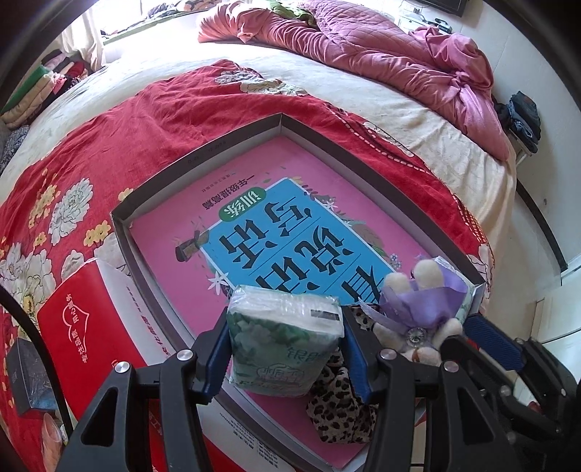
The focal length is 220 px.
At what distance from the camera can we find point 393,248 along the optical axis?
0.196 m

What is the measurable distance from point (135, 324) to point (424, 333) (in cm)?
17.0

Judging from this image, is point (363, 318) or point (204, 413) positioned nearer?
point (204, 413)

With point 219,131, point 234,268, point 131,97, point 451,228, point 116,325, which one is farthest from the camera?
point 131,97

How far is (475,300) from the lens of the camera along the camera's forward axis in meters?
0.152

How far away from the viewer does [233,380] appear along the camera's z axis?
115mm

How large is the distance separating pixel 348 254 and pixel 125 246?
0.194 m

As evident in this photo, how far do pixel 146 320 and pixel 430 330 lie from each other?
17.6 centimetres

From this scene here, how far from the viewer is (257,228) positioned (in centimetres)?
19.3

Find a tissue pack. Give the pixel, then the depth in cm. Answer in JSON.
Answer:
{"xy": [283, 341], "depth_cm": 9.0}

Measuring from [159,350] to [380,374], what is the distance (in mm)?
105

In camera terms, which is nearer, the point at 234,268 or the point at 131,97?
the point at 234,268

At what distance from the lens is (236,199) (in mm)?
204

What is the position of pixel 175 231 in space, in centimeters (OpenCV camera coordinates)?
(-10.2, -2.0, 18.4)

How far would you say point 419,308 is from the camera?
11.7cm

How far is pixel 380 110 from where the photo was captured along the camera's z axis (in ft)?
1.052

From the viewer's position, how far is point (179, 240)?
18.1 cm

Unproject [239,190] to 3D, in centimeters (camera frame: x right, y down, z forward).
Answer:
(-4.7, -6.3, 20.9)
